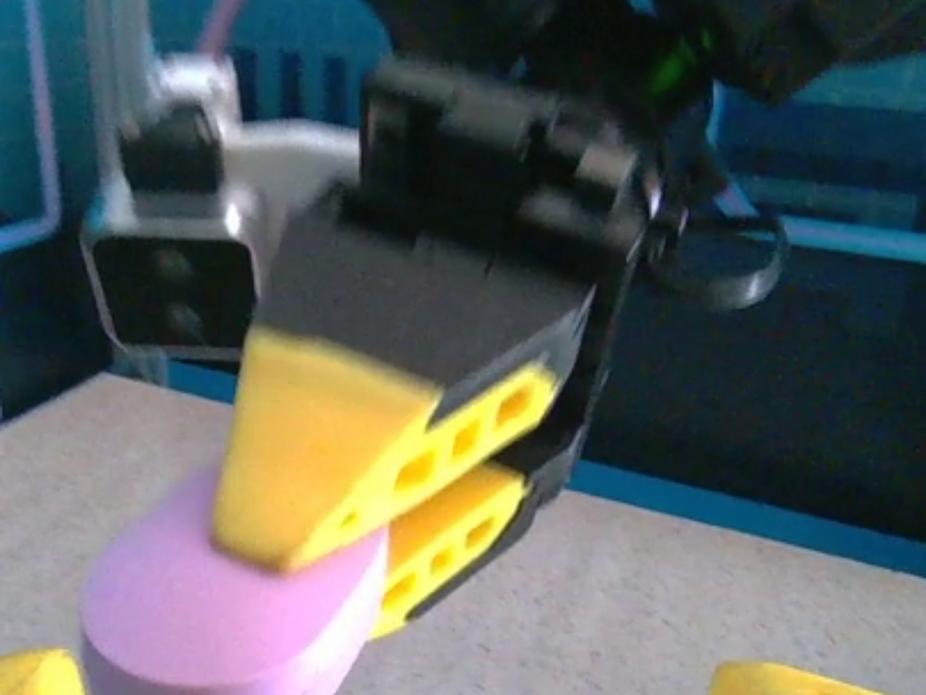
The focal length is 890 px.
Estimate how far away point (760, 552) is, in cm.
61.6
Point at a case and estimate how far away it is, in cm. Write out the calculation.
Position in the image: (220, 645)
Endpoints: (84, 583), (345, 675)
Size in pixels = √((345 − 84)² + (675 − 583)²) = 277 px
Physical size ≈ 4.1 cm
Distance = focal length × physical size ÷ size in pixels = 890 × 4.1 ÷ 277 = 13.2 cm
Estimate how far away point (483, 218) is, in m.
0.177
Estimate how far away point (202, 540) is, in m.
0.140
